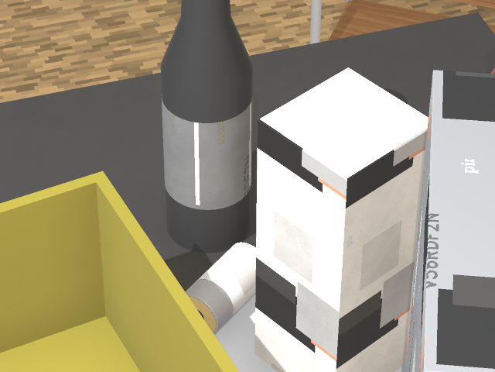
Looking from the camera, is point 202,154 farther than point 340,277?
Yes

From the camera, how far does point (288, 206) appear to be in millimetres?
966

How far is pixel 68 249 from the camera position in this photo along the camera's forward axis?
3.436 ft

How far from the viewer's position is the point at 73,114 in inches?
49.84

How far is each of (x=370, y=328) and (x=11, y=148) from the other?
35.4cm

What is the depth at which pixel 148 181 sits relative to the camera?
120.7 cm

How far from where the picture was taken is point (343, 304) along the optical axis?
3.197 ft

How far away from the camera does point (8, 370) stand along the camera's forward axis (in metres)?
1.063

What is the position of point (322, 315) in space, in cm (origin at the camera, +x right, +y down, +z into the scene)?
(4.5, 7.7, 99.2)

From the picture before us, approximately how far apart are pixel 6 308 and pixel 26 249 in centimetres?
4.7

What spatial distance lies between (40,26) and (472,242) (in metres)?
2.172

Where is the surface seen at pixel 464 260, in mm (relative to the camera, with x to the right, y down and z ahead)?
(99, 34, 755)

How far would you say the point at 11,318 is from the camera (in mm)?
1060

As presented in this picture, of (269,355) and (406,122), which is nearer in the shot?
(406,122)

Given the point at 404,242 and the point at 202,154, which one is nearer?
the point at 404,242

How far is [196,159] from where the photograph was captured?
1.096 meters

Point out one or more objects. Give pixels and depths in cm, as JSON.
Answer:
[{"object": "battery", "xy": [225, 286], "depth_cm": 108.0}]

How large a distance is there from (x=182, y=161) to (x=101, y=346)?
13.3cm
